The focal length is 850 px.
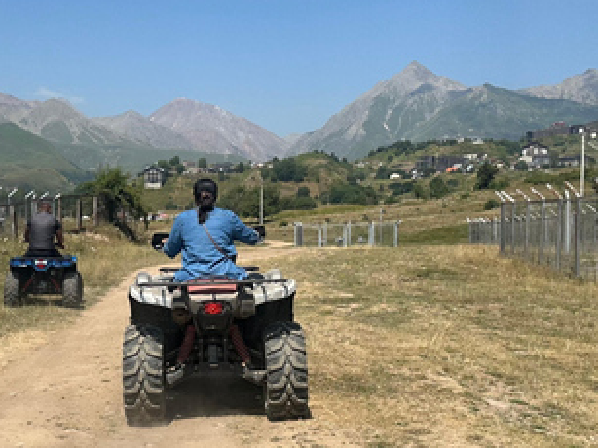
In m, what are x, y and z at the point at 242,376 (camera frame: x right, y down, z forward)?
(-0.61, 1.63, 9.02)

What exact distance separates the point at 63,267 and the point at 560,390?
31.9 ft

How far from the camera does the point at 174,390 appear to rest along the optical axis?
9.23 metres

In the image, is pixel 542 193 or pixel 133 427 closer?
pixel 133 427

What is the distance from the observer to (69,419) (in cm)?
785

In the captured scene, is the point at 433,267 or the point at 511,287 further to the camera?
the point at 433,267

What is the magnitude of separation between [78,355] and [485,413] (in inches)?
220

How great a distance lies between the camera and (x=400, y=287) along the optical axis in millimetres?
20741

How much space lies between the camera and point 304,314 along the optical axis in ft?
50.8

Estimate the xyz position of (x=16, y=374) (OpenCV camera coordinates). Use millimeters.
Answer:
(-3464, 1864, 10038)

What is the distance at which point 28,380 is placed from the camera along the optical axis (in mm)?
9679

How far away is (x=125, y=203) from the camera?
45.4 metres

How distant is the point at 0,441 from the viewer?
708 centimetres

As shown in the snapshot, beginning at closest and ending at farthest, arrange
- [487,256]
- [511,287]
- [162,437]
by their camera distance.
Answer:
[162,437], [511,287], [487,256]

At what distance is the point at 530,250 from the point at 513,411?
1861cm

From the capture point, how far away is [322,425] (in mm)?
7763

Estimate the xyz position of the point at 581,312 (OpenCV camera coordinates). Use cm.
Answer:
(484, 157, 1591)

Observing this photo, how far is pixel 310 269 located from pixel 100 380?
17.3 metres

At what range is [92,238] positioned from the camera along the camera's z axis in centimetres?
3236

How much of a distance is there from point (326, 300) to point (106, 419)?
396 inches

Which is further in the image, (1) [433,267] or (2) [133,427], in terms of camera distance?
(1) [433,267]

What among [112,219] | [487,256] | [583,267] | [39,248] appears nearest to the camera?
[39,248]

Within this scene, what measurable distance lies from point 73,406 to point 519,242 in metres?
22.5
